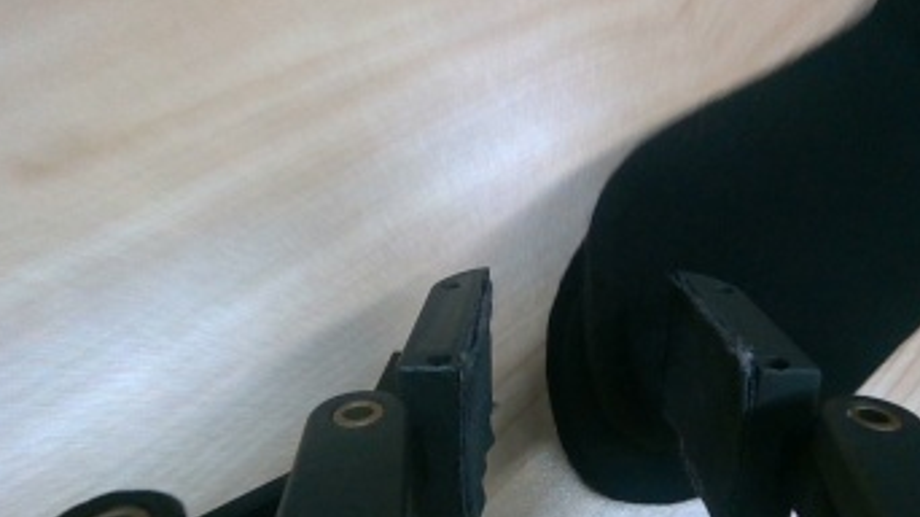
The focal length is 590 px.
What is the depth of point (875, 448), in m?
0.064
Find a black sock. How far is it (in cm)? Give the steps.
Location: (848, 184)
Opposite edges: (746, 87), (907, 335)
Apparent span = √((907 − 746)² + (335 − 87)²) = 296 px
True span ≈ 8.4 cm
Depth = focal length × true span / apparent span = 590 × 8.4 / 296 = 16.7 cm
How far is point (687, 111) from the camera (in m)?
0.168
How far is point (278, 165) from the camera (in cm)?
13.8
